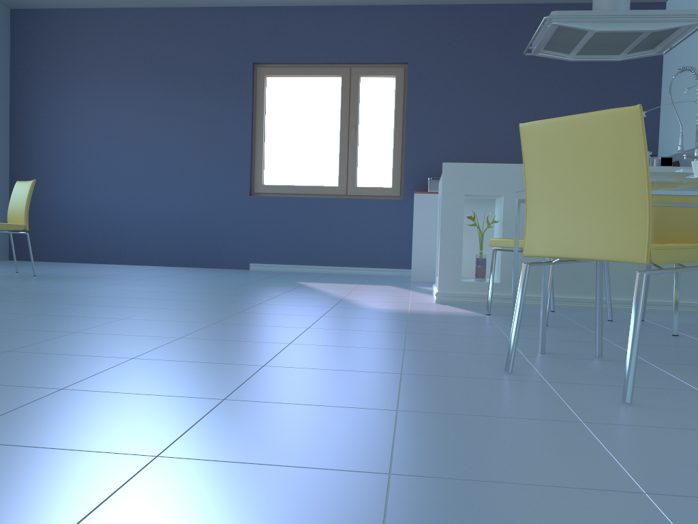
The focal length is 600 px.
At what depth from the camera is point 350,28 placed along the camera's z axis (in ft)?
18.5

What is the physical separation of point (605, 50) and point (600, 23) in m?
0.48

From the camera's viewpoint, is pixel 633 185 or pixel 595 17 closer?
pixel 633 185

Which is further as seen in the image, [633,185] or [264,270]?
[264,270]

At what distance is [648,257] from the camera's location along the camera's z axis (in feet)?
4.72

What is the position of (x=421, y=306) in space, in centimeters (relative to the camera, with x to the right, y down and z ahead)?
(40, 24, 329)

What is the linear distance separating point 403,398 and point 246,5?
5.22m

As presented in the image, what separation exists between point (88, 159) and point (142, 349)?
4.71m

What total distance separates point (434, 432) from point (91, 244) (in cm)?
558

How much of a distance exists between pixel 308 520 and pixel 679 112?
5233mm

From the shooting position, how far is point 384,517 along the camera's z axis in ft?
2.69

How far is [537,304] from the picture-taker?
3.39m

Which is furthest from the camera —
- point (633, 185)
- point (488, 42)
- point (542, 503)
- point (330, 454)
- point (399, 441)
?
point (488, 42)

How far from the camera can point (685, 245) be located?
1537 millimetres

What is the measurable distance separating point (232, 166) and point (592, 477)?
5229 millimetres

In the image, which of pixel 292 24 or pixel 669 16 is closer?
pixel 669 16

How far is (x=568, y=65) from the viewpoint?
17.8ft

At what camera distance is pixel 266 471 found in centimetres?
96

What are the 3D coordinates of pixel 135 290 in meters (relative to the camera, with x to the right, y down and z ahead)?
(-1.27, 0.17, 3.60)

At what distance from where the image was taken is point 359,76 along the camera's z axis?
5.69m

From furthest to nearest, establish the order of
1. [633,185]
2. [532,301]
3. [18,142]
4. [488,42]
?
[18,142] > [488,42] > [532,301] > [633,185]

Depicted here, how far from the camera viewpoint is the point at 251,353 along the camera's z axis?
74.1 inches

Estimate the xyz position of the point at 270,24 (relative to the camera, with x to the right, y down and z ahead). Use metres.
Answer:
(-0.74, -2.24, 5.72)
